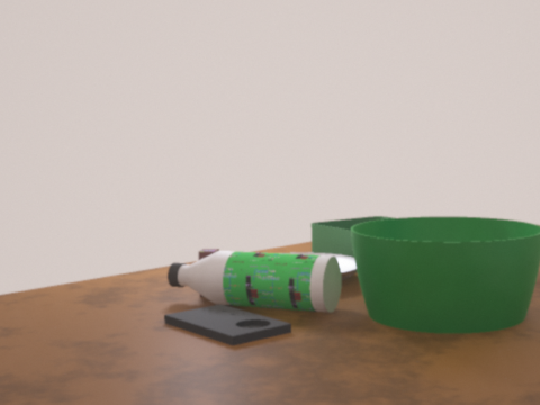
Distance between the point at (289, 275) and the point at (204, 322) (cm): 11.9
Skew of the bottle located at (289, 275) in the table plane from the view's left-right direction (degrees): 24
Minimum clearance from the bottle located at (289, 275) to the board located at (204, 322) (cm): 1.5
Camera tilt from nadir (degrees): 84
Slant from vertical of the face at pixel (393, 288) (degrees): 12
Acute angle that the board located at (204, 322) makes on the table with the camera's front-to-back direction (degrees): 38
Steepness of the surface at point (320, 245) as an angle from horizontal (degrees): 90
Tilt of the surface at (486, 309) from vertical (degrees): 15
